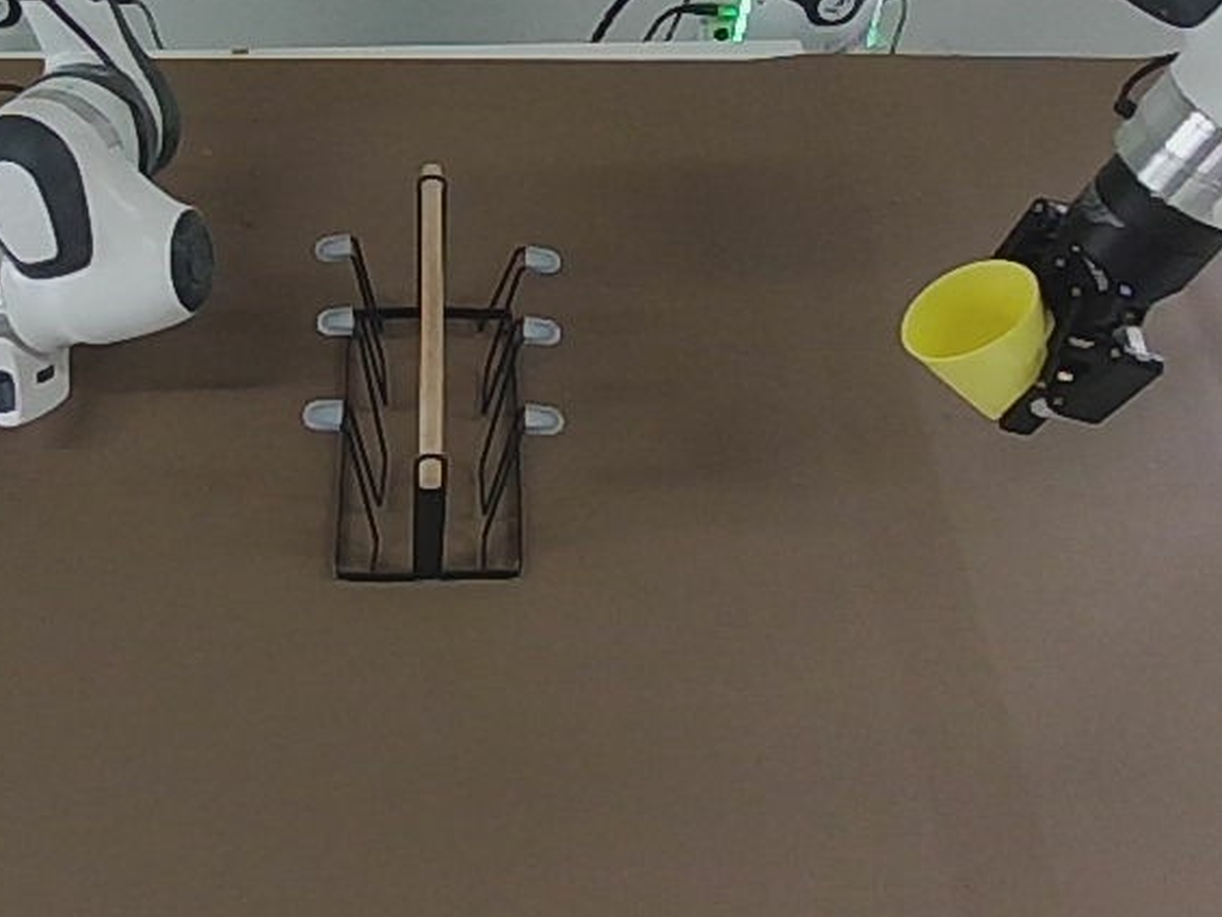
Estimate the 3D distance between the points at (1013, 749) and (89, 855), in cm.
60.3
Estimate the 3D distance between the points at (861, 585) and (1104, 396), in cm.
25.2
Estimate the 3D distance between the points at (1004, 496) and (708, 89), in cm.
45.2
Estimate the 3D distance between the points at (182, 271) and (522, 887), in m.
0.45
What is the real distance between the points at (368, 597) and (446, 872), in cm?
19.0
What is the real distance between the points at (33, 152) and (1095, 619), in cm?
78.7
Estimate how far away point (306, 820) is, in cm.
84.5
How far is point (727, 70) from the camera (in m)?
1.25
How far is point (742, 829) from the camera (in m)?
0.85
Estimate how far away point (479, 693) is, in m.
0.90
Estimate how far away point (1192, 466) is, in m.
1.00
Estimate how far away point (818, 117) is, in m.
1.21
